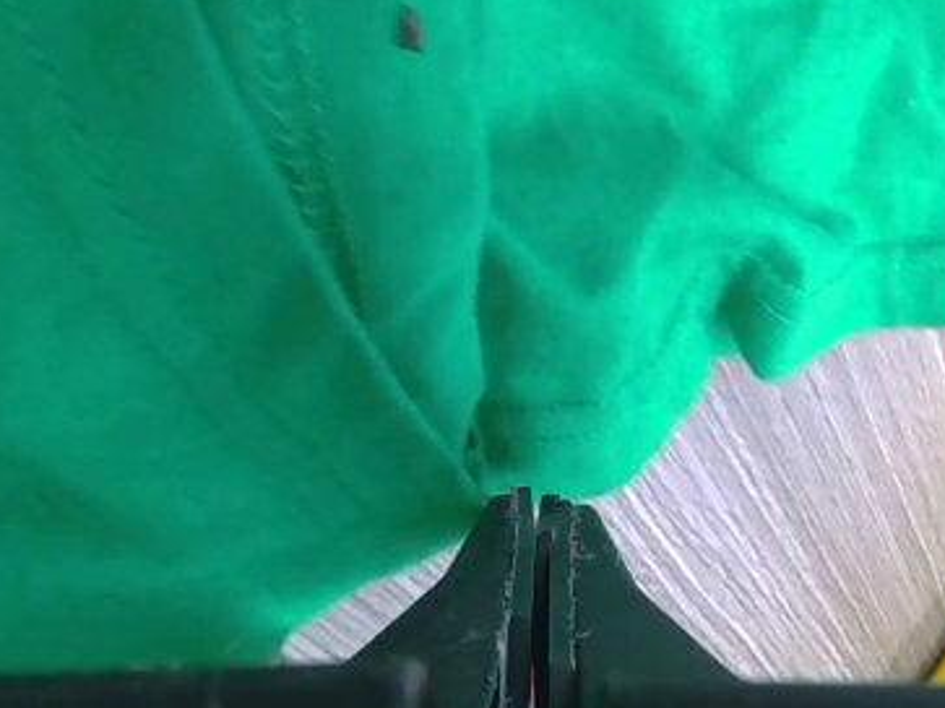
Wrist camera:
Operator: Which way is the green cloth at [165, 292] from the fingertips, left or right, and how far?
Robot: 38 millimetres left, more or less.
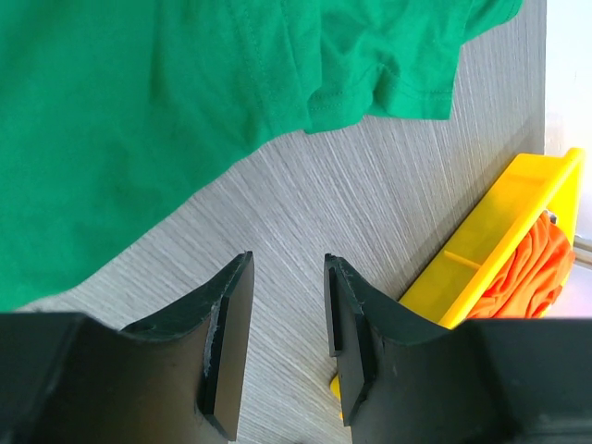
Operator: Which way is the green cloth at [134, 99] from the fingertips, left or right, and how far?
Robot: 69 millimetres left, more or less.
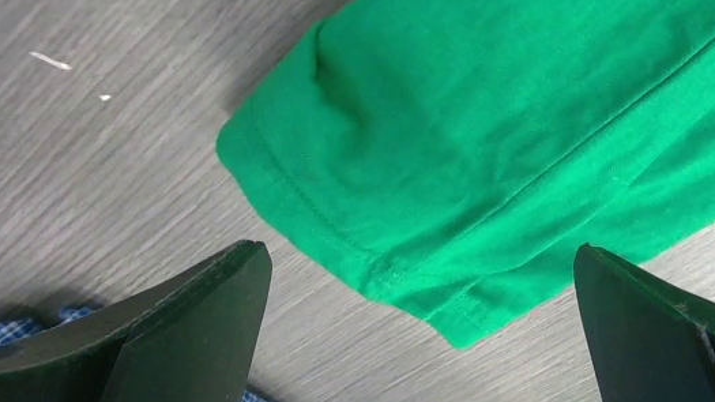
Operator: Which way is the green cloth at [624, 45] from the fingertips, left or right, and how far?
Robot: 60 millimetres right, more or less.
